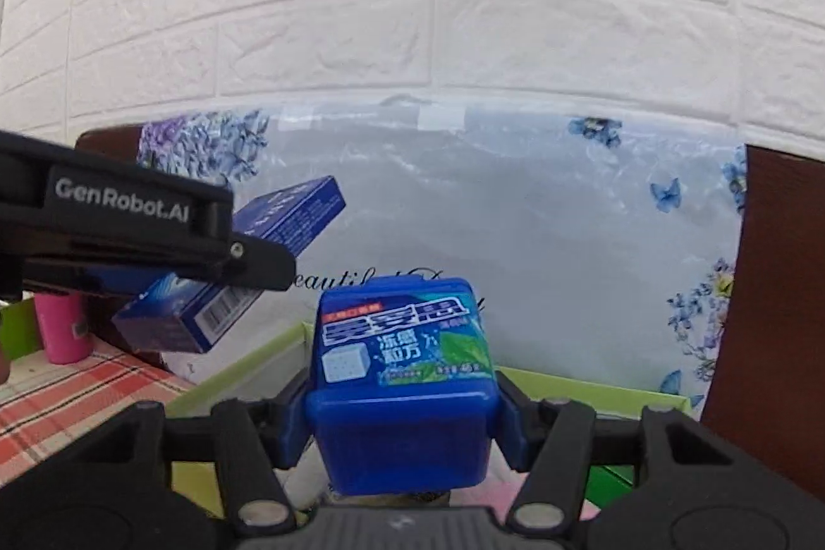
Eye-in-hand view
What does the blue gum container located at 399,386 measure across?
=> My estimate is 47 millimetres.
Which sits closer to the camera, the pink cup located at 61,329 or the blue gum container located at 399,386, in this frame?
=> The blue gum container, I think.
